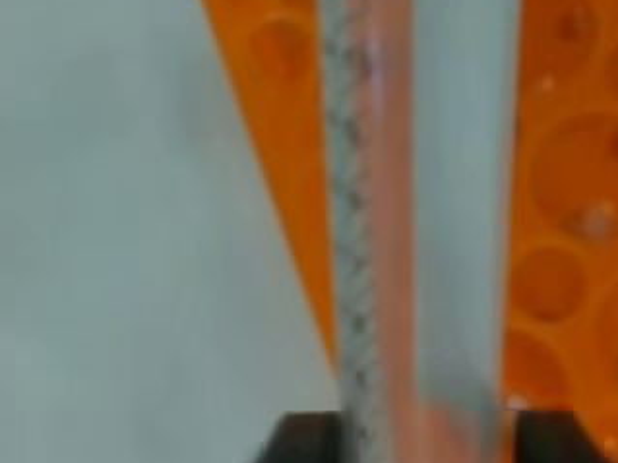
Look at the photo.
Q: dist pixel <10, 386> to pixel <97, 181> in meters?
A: 0.057 m
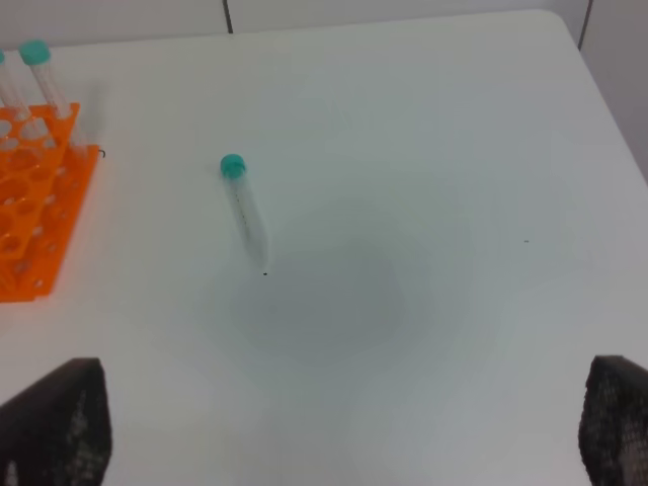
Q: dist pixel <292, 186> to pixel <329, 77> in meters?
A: 0.166 m
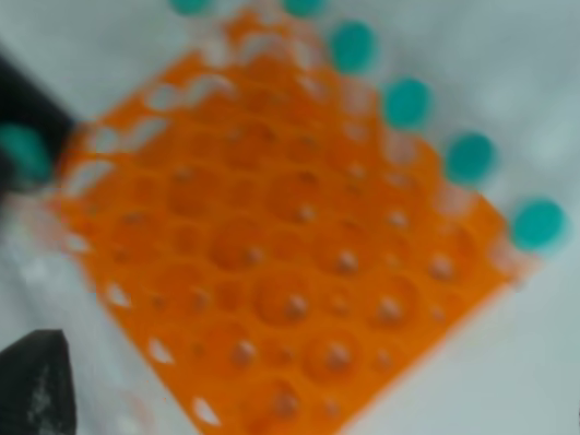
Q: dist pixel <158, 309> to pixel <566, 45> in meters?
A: 0.287 m
